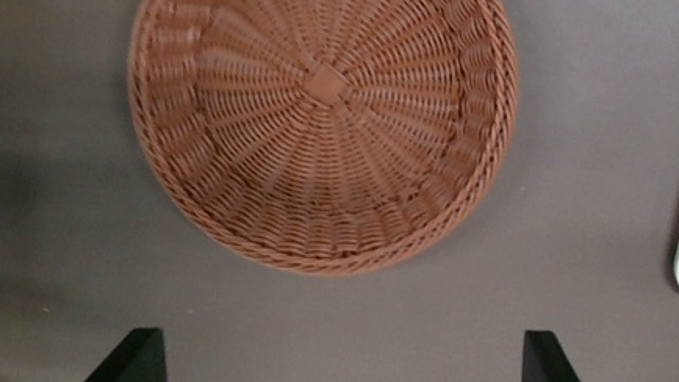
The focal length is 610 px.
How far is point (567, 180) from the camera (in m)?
0.523
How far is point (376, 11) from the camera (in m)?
0.479
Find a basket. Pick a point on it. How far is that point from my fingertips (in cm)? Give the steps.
Where the fingertips would meet: pixel (348, 338), depth ≈ 16.3 cm
Basket: pixel (324, 80), depth ≈ 49.3 cm
Forward = object depth - fingertip depth = 49.3 - 16.3 = 33.0 cm
Right of the fingertips ≈ -4.4 cm
Down from the fingertips ≈ -10.4 cm
Total distance = sqrt(forward^2 + right^2 + down^2) = sqrt(33.0^2 + (-4.4)^2 + (-10.4)^2) = 34.9 cm
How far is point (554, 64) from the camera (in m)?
0.503
